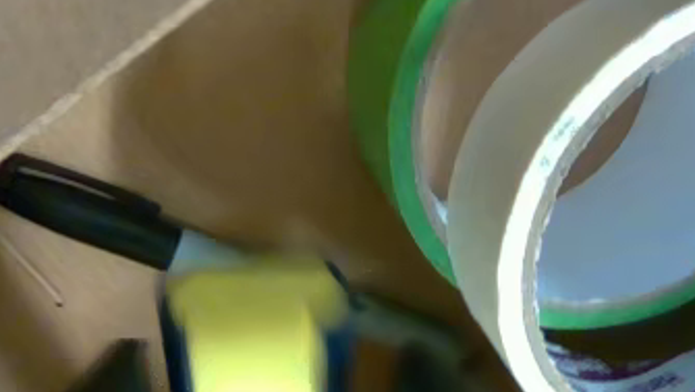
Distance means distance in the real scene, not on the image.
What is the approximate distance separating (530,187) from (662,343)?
0.070 meters

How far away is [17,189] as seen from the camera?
0.162 metres

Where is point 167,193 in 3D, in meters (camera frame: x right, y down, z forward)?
(-0.048, -0.001, 0.175)

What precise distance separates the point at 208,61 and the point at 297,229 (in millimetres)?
51

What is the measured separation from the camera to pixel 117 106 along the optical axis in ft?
0.540

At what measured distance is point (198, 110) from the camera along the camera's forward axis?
0.168 metres

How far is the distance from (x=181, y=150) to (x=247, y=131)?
0.018 meters

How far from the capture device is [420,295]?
0.195 m

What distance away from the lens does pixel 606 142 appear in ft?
0.618

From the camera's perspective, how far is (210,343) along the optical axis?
3.13 inches

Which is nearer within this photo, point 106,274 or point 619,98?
point 619,98

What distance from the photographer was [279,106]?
171 millimetres

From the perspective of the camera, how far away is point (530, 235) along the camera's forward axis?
0.351 ft

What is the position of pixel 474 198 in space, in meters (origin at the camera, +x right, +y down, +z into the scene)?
(0.021, 0.000, 0.115)

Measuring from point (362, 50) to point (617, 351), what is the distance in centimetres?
8.5

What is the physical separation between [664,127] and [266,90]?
0.332 ft

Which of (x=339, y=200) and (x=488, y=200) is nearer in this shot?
(x=488, y=200)

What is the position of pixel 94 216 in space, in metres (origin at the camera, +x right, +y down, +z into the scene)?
(-0.065, 0.005, 0.168)

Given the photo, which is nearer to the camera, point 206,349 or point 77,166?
point 206,349

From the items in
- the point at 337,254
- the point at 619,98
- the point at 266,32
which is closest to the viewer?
the point at 619,98

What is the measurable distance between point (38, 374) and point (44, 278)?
0.099 feet

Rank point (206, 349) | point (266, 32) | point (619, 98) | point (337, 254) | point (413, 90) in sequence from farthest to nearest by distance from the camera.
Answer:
point (337, 254) > point (266, 32) > point (413, 90) > point (619, 98) > point (206, 349)

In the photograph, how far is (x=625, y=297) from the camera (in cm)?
14.6
